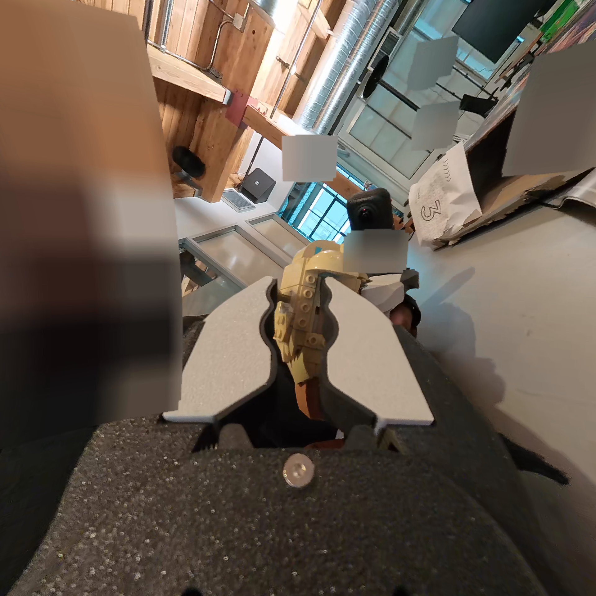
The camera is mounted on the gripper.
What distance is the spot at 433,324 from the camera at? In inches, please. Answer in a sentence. It's roughly 11.3 inches from the lens.
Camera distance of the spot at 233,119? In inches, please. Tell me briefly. About 118.8 inches from the camera.
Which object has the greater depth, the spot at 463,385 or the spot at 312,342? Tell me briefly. the spot at 463,385
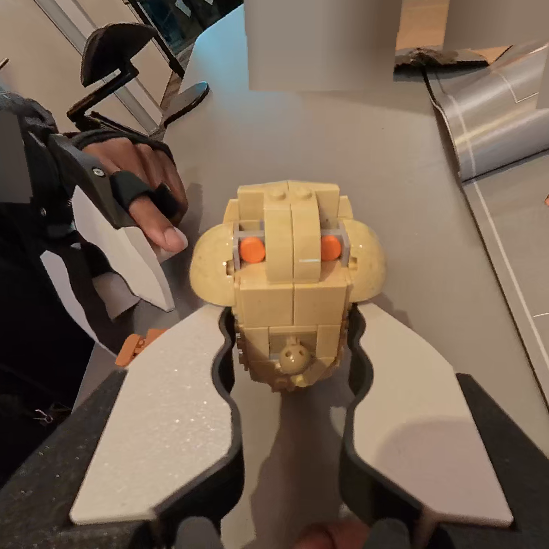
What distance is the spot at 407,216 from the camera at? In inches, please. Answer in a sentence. It's roughly 9.0 inches from the lens.
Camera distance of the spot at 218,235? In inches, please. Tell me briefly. About 4.7 inches from the camera.
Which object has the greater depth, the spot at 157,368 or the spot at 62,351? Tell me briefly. the spot at 62,351
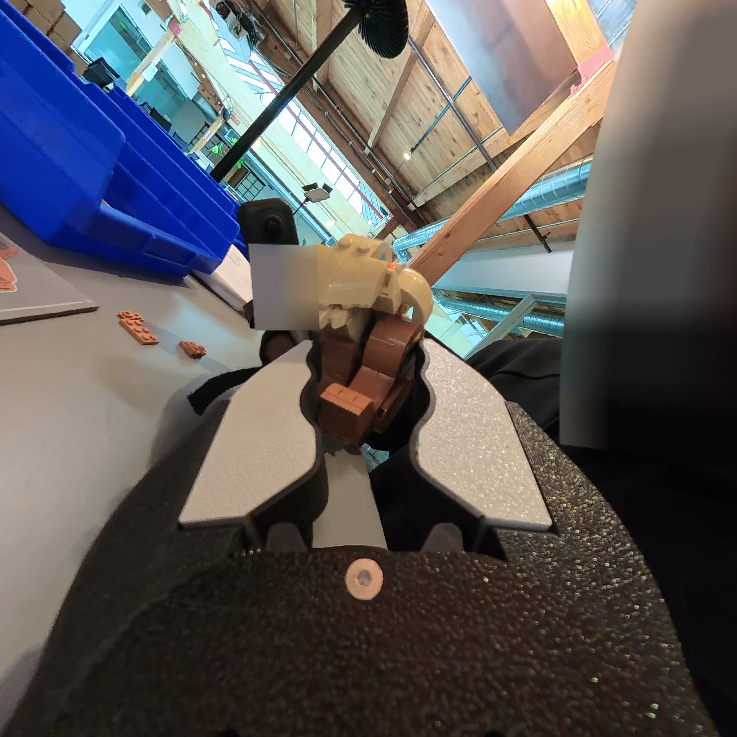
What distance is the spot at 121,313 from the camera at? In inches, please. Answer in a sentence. It's roughly 9.4 inches from the lens.
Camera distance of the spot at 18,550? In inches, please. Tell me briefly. About 3.9 inches from the camera.
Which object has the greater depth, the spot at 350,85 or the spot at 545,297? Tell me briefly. the spot at 350,85
